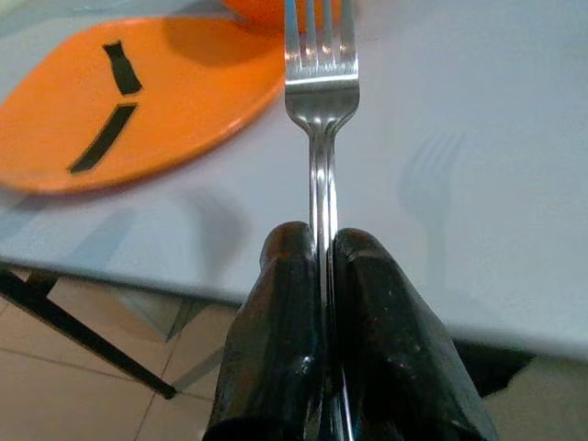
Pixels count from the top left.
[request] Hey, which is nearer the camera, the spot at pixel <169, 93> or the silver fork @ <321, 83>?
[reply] That would be the silver fork @ <321, 83>.
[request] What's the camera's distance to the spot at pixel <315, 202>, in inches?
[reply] It's roughly 4.2 inches from the lens.
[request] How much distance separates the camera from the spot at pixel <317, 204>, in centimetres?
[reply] Estimated at 10.5 centimetres.
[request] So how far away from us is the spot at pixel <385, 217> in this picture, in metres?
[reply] Its depth is about 0.172 metres.
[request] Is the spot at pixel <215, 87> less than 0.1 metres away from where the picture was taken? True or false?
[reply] False
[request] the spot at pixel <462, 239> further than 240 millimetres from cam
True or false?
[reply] False
